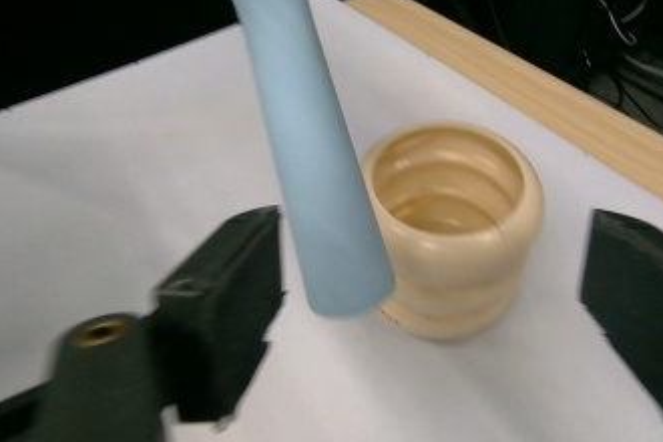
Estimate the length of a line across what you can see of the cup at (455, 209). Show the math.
True size ~ 12.3 cm
Endpoints: (444, 123), (473, 332)
Size in pixels = sqrt((473 - 444)**2 + (332 - 123)**2) = 211 px
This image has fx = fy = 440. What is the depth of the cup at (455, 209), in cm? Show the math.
Depth = focal length * true size / size in pixels = 440 * 12.3 / 211 = 25.6 cm
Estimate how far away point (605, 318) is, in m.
0.088
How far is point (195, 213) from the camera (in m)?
0.339
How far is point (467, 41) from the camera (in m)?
0.522
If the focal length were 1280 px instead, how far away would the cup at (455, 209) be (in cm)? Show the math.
Depth = focal length * true size / size in pixels = 1280 * 12.3 / 211 = 74.6 cm
